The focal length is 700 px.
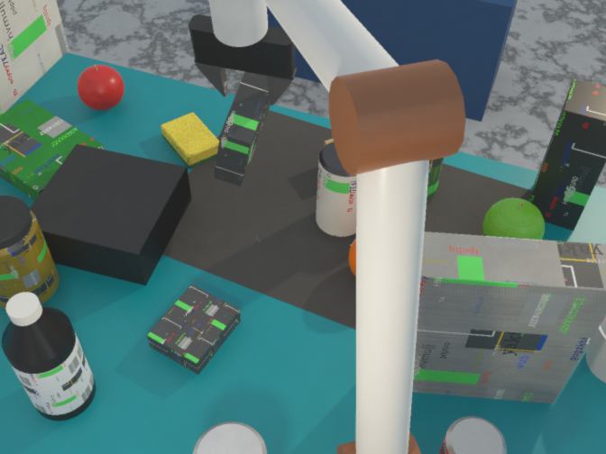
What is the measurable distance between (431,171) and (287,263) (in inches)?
9.01

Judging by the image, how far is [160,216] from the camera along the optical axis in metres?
0.88

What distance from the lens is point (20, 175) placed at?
0.97 meters

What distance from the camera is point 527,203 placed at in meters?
0.90

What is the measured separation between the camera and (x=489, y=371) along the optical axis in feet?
2.47

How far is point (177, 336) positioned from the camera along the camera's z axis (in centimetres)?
80.9

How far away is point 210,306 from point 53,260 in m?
0.23

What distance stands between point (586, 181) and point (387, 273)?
549 millimetres

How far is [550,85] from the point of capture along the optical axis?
8.159ft

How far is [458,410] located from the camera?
786 mm

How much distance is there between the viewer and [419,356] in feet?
2.43

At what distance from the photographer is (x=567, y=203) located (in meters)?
0.93

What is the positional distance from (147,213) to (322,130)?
1.099 ft

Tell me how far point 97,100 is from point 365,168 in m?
0.78

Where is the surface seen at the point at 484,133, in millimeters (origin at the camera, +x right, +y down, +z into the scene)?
(592, -304, 2310)

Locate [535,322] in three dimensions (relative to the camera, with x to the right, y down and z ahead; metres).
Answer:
(0.222, 0.091, 0.678)

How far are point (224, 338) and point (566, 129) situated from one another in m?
0.48

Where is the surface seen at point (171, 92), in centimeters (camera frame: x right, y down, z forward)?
(-21.5, -22.1, 114.9)
